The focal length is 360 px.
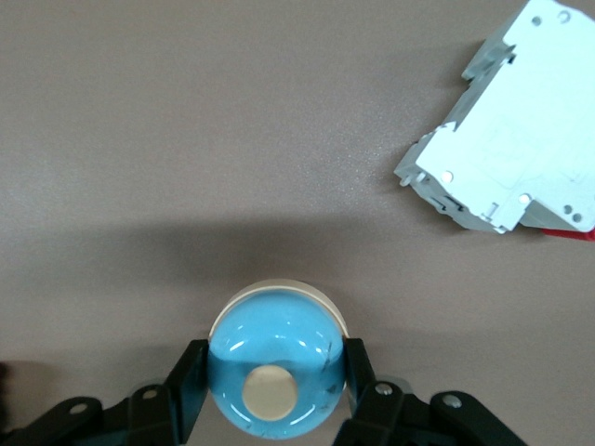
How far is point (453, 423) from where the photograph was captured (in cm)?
9.5

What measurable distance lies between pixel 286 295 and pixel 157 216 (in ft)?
0.23

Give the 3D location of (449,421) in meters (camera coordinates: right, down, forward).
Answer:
(0.041, 0.053, 0.096)

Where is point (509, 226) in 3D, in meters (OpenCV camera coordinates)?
(0.075, 0.001, 0.127)

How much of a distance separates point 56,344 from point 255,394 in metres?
0.11

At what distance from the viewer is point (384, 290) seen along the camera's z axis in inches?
6.45

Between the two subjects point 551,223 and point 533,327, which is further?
point 533,327

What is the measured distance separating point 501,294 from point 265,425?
0.12 meters

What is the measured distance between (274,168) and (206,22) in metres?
0.07

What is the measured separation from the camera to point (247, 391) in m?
0.13

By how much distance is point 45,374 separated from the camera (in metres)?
0.17

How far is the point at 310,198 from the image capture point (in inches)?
6.40

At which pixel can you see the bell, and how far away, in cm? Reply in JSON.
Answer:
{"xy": [277, 373], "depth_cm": 12.8}

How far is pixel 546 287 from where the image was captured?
162 mm

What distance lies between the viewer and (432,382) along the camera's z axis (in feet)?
0.54

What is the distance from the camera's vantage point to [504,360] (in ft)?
0.54

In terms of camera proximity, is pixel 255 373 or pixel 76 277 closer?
pixel 255 373

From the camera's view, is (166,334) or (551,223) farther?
(166,334)

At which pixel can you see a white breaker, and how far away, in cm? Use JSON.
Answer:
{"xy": [511, 150], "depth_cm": 12.6}
